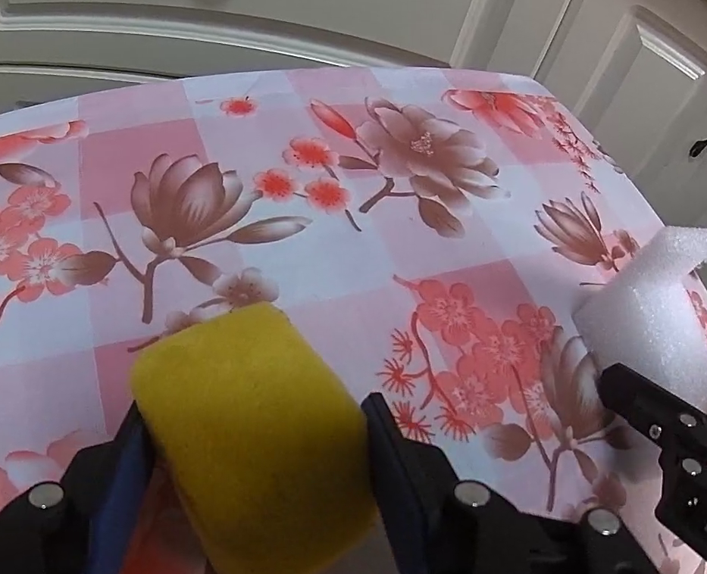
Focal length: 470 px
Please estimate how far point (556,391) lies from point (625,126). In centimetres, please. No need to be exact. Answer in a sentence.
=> The distance is about 48 centimetres.
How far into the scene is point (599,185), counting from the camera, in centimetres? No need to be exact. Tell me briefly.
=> 27 centimetres, roughly.
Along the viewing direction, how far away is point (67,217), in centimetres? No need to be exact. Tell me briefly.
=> About 15 centimetres.
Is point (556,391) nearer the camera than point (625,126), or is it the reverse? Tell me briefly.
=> Should be point (556,391).
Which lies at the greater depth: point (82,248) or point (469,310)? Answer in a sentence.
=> The farther one is point (469,310).
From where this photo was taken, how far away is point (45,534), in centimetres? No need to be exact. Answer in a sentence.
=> The camera is 6 centimetres from point (45,534).
